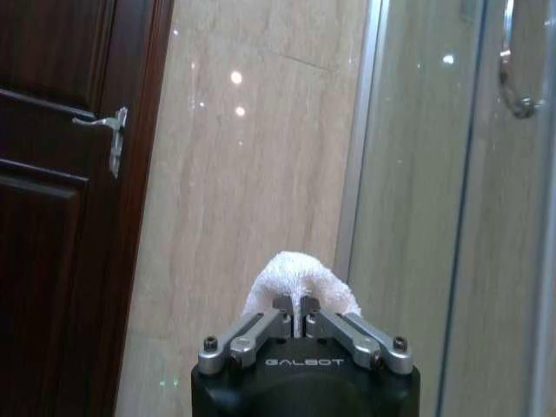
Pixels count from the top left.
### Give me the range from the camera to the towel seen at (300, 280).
19.1 cm.

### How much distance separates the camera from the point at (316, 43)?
73.6 cm.

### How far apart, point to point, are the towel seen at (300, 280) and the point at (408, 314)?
32.9 cm.

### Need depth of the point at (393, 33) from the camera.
70.5 cm.

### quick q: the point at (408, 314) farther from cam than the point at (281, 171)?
No.

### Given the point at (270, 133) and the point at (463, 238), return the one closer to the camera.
The point at (463, 238).

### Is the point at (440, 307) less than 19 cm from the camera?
No.

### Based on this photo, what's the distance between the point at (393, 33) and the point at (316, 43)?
19.0 cm.

